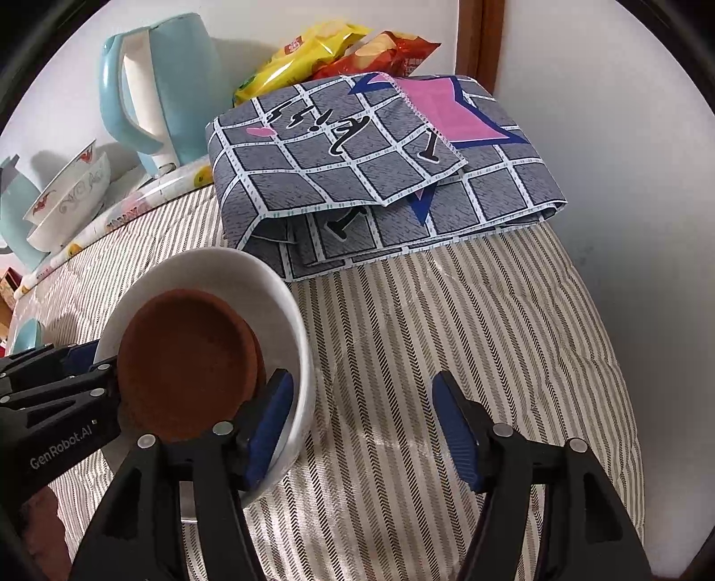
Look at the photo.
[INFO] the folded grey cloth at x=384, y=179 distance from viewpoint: 17.5 centimetres
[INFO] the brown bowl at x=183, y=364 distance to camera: 10.8 centimetres
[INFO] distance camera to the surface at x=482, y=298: 16.4 centimetres
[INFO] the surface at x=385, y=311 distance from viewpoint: 16.3 centimetres
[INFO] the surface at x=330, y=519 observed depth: 10.8 centimetres
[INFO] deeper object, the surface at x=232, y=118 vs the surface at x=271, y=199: The surface at x=232, y=118
